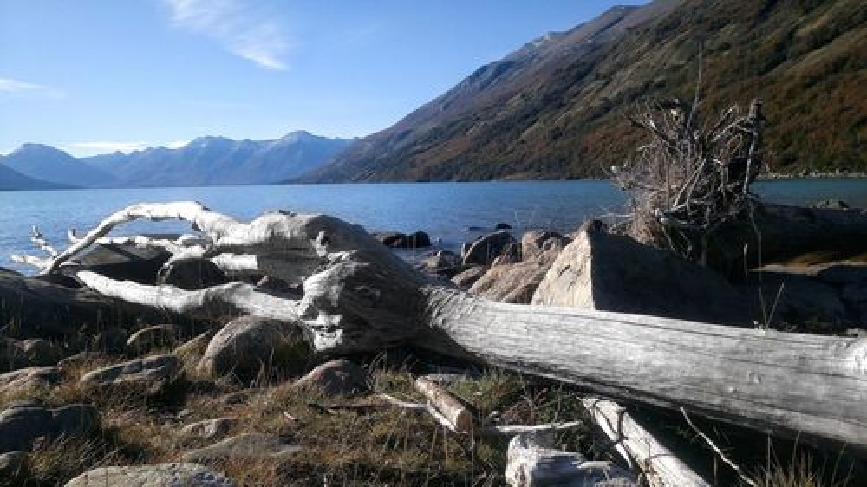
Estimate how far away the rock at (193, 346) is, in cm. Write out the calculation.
Endpoints: (173, 354), (215, 331)
Real size ≈ 43.1 cm
Size in the image = √((215 − 173)² + (354 − 331)²) = 48 px
Focal length ≈ 720 px
Distance = focal length × real size / size in the image = 720 × 43.1 / 48 = 646.5 cm
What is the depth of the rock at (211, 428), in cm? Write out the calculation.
Endpoints: (178, 432), (234, 425)
Real size ≈ 33.6 cm
Size in the image = √((234 − 178)² + (432 − 425)²) = 56 px
Distance = focal length × real size / size in the image = 720 × 33.6 / 56 = 432.0 cm
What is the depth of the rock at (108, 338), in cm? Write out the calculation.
Endpoints: (93, 339), (126, 339)
Real size ≈ 32.0 cm
Size in the image = 126 − 93 = 33 px
Distance = focal length × real size / size in the image = 720 × 32.0 / 33 = 698.2 cm
